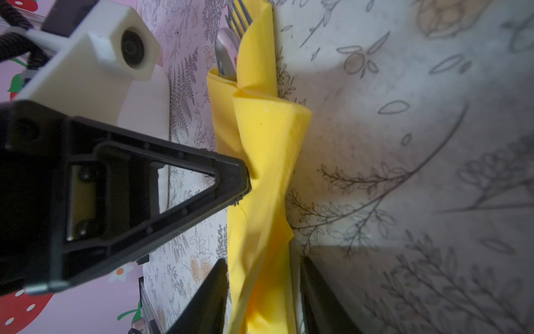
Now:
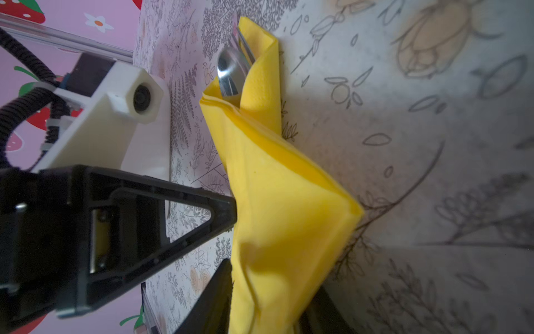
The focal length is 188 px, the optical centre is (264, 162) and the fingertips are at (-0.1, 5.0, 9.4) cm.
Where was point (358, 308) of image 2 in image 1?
[371, 283]
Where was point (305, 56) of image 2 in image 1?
[315, 27]
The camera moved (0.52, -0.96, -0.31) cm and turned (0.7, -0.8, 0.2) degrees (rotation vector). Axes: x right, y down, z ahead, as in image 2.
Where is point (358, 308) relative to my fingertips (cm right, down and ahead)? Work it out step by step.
Same point in image 1: (371, 283)
Lens distortion: small
With the camera's turn undone = (371, 283) rotated by (-0.7, 0.8, -0.2) degrees = (376, 287)
Parallax in y = 287 - 308 = -21 px
Pixels from centre = 287 - 162 = 125 px
Depth = (focal length × move down - pixels from centre × move ahead) / parallax = (188 × (-0.96) - 125 × (-0.31)) / (-21) = (-180.48 - (-38.75)) / (-21) = -141.73 / (-21) = 6.7 cm
Right of the camera ≈ 3.4 cm
Down from the camera ≈ 4.9 cm
Offset = (right, down, depth) - fingertips = (3.4, 4.9, 6.7) - (-0.1, 5.0, 9.4) = (3.5, -0.1, -2.7) cm
Between the fingers? maybe
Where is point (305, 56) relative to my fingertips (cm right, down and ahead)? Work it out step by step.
Same point in image 1: (315, 27)
Lens distortion: small
With the camera's turn undone = (315, 27) rotated by (-0.7, 0.8, -0.2) degrees = (317, 30)
Parallax in y = 30 - 56 = -26 px
Pixels from centre = 30 - 162 = -132 px
Depth = (focal length × move down - pixels from centre × move ahead) / parallax = (188 × (-0.96) - (-132) × (-0.31)) / (-26) = (-180.48 - 40.92) / (-26) = -221.4 / (-26) = 8.5 cm
Right of the camera ≈ 1.9 cm
Down from the camera ≈ -4.5 cm
Offset = (right, down, depth) - fingertips = (1.9, -4.5, 8.5) - (-0.1, 5.0, 9.4) = (2.0, -9.5, -0.9) cm
Between the fingers? no
